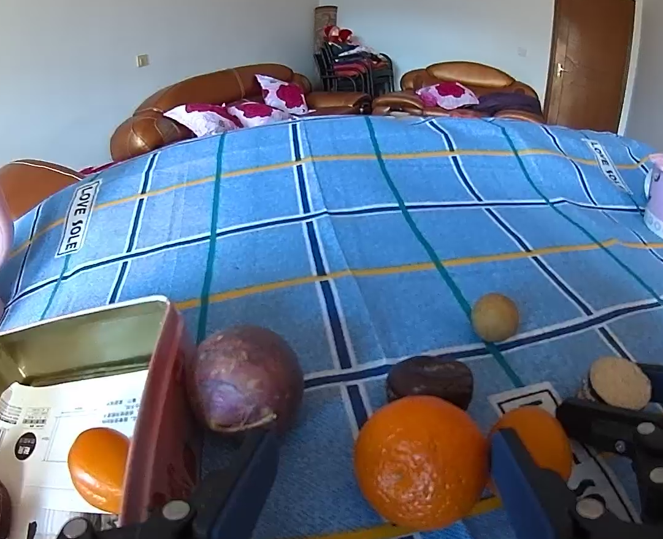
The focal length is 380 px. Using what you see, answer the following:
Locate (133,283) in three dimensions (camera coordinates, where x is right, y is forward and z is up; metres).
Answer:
(-0.150, 0.256, -0.005)

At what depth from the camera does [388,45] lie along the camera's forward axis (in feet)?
11.992

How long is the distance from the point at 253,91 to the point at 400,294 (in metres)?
3.008

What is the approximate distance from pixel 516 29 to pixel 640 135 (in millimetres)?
1686

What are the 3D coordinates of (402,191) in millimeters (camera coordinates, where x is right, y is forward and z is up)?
(60, 322, 69)

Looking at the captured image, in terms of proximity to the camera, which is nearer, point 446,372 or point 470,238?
point 446,372

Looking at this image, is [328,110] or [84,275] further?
[328,110]

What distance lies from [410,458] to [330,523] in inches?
1.78

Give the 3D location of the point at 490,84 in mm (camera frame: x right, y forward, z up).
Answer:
(1450, 3119, 1883)

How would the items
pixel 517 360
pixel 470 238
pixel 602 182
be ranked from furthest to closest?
pixel 602 182 → pixel 470 238 → pixel 517 360

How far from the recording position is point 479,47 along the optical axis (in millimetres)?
3291

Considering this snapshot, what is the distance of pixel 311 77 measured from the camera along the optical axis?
383.4cm

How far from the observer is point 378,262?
250 millimetres

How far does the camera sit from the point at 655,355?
0.157m

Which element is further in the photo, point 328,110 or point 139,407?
point 328,110

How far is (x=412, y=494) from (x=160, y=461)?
8.5cm

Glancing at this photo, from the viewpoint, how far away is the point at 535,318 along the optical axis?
197 millimetres

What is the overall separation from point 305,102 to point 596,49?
309.5 cm

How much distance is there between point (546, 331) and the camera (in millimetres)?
187

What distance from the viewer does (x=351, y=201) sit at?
31.1 centimetres

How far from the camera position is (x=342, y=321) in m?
0.205

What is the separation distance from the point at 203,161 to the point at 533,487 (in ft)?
1.231

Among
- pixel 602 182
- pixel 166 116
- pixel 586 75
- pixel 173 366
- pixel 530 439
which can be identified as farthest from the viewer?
pixel 586 75
